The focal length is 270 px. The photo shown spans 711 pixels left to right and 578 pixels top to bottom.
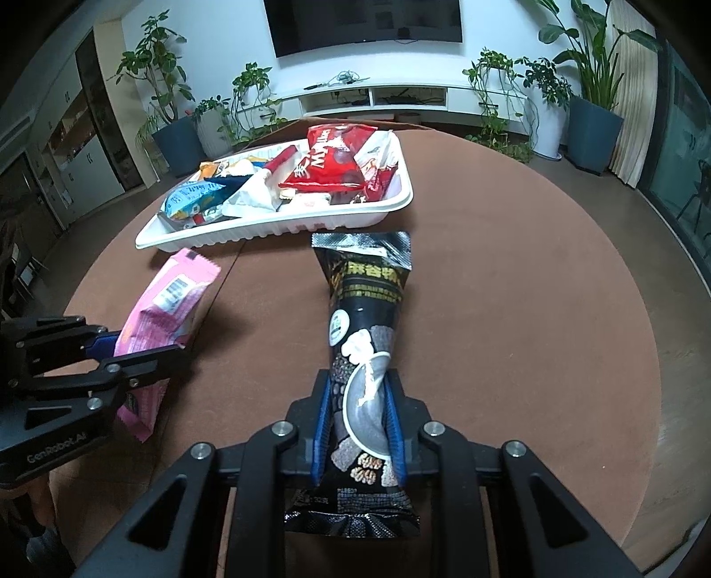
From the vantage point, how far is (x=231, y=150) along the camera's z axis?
162.1cm

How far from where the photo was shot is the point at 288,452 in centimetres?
6.9

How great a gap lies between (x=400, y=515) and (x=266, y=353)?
10.5 centimetres

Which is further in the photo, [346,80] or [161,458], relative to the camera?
[346,80]

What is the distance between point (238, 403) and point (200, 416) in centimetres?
2.6

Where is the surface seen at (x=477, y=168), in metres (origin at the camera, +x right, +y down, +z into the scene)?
(0.134, -0.157, 0.254)

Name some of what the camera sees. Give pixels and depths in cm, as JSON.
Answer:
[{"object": "black foil packet", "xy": [365, 338], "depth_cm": 11.1}]

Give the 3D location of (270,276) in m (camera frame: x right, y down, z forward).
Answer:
(-0.060, -0.022, 0.179)

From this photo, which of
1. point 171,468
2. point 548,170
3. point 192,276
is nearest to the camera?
point 171,468

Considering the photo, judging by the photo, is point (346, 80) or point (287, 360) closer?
point (287, 360)

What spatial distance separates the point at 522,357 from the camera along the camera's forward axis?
121mm

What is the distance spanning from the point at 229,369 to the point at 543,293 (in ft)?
0.641

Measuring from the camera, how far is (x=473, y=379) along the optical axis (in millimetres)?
119

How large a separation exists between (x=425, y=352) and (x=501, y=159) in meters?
0.290

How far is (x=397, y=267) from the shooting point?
12.5cm

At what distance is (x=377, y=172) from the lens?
190mm

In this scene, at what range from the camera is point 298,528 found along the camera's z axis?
0.070 m

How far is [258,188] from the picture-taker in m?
0.182
